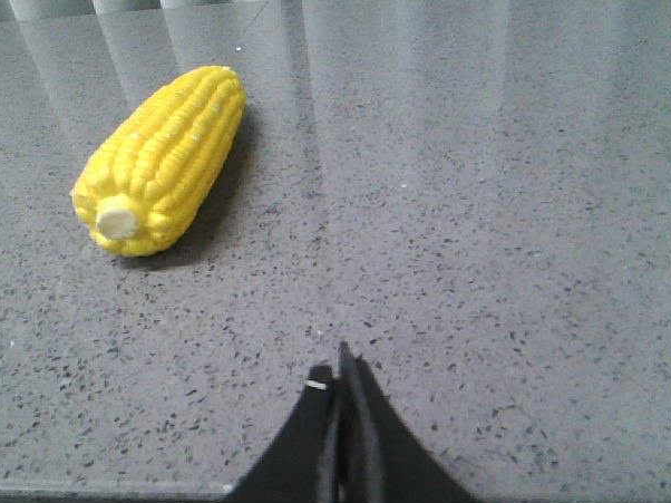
> Before grasping the corn at (138, 194), does the gripper need to go left? True or false?
True
> Where does the corn at (138, 194) lie vertically with respect to the gripper's line of approach, according to the wrist camera? Give it in m.
0.018 m up
> What forward advance puts the fingertips level with the corn at (138, 194)? Give it in m.
0.110 m
